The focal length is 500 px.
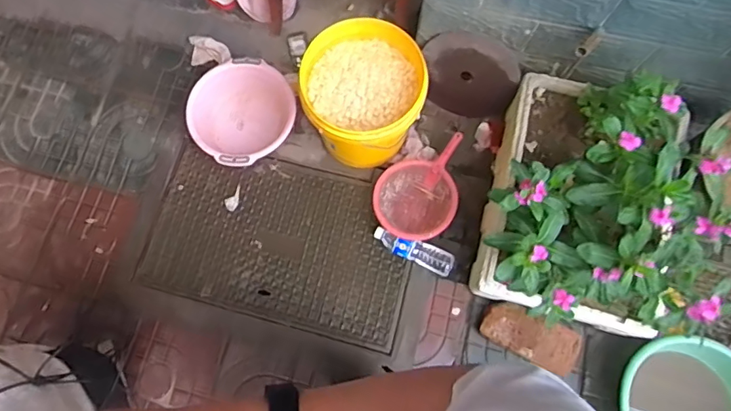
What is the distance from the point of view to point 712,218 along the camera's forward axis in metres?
0.93

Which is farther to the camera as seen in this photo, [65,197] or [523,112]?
[65,197]

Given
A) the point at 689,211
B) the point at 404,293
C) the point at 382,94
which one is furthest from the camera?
the point at 404,293

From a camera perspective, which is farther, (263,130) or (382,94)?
(263,130)

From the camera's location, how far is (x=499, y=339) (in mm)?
1282

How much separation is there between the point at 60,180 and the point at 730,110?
1.77 m

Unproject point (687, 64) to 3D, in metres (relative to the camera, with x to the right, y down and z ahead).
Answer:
(0.716, -0.318, 1.144)

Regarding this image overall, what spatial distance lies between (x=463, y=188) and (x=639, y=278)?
55.7 centimetres

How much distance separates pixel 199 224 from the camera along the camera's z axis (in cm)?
144.2

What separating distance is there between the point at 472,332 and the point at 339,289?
0.37 m

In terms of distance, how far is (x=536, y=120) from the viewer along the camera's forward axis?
1.29 meters

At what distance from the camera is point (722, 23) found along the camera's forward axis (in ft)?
3.31

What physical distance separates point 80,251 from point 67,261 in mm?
44

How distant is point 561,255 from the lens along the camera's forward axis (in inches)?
40.18

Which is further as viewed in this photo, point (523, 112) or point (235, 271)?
point (235, 271)

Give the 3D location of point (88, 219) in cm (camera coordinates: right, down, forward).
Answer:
(-81.9, 4.1, 142.9)

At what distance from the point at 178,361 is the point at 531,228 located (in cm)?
98.2

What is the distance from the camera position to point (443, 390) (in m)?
0.37

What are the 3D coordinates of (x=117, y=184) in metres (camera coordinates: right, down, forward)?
(-0.752, -0.063, 1.460)

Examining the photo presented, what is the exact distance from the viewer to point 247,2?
141.9cm

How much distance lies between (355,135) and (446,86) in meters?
0.39

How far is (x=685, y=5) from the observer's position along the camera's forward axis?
0.99 metres

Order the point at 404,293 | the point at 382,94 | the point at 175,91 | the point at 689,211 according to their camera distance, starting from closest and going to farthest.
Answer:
1. the point at 689,211
2. the point at 382,94
3. the point at 404,293
4. the point at 175,91
